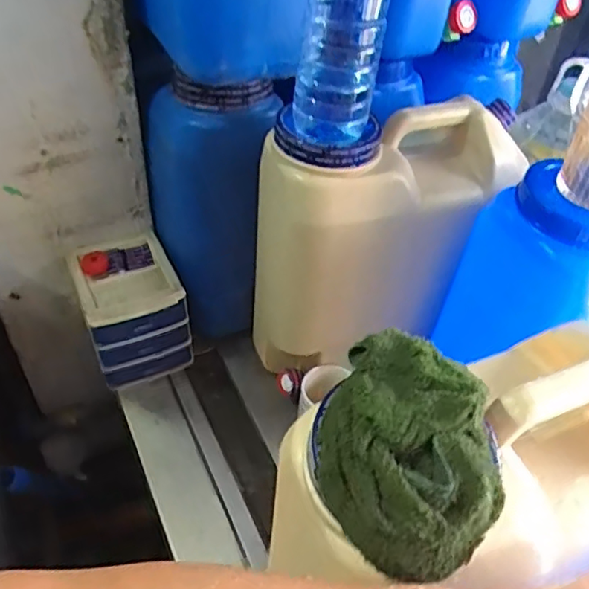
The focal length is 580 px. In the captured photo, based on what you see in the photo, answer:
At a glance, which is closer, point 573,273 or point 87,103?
point 573,273

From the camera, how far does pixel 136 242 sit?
93.3 centimetres

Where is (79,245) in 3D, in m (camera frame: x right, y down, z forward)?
(-0.338, -0.078, 0.920)

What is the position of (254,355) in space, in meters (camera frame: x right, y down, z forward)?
(-0.063, 0.096, 0.922)

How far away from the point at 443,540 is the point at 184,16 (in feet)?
2.220

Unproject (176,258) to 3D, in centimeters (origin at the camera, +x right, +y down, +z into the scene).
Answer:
(-18.3, -5.6, 90.8)

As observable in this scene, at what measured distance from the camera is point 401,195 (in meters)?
0.662

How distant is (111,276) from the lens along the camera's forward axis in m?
0.875

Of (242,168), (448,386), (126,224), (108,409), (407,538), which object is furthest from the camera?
(108,409)

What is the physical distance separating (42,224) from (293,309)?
387mm

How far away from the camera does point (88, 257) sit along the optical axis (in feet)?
2.900

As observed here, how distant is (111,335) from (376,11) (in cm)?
54.3

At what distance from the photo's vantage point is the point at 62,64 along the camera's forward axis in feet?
2.700

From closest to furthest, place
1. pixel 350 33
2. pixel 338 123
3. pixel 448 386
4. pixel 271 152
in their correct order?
pixel 448 386, pixel 350 33, pixel 338 123, pixel 271 152

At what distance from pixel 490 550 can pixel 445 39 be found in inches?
26.98

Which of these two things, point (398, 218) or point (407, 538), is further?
point (398, 218)

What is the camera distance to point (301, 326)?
794 millimetres

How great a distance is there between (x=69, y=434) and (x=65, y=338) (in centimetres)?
21.9

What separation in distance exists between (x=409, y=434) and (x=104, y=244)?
707mm

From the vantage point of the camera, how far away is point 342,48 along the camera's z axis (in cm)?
56.1

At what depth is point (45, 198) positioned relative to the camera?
843 mm

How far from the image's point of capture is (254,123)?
72.4cm

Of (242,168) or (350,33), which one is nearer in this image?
(350,33)
